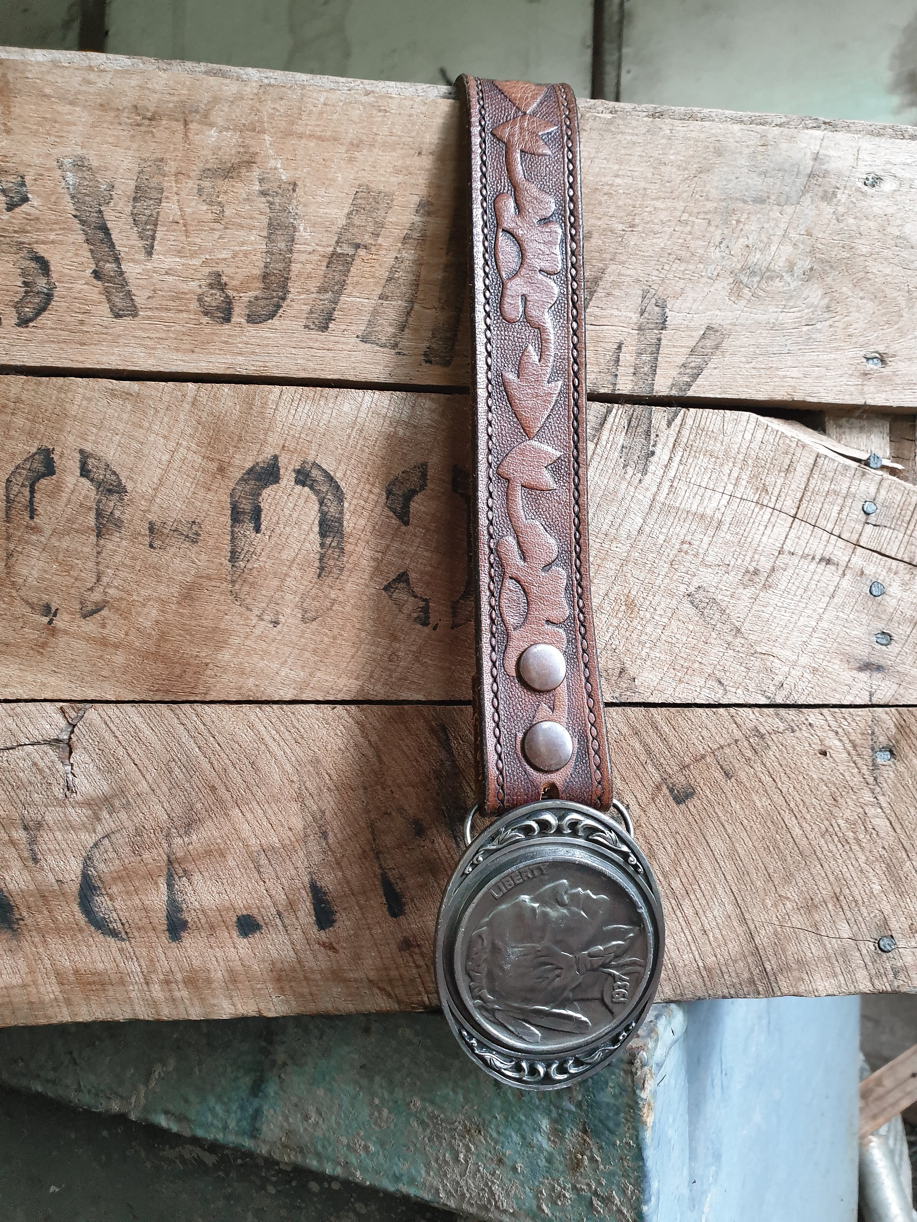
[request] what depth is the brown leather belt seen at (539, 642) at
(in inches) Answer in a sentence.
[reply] From the lens, the brown leather belt seen at (539, 642) is about 14.6 inches away.
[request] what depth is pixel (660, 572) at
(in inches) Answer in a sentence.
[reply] From the lens, pixel (660, 572) is about 15.9 inches away.
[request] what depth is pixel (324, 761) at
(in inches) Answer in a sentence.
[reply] From the lens, pixel (324, 761) is about 15.4 inches away.
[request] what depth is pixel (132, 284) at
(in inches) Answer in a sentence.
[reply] From the lens, pixel (132, 284) is about 15.1 inches away.
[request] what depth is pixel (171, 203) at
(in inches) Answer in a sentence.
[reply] From the lens, pixel (171, 203) is about 15.1 inches away.
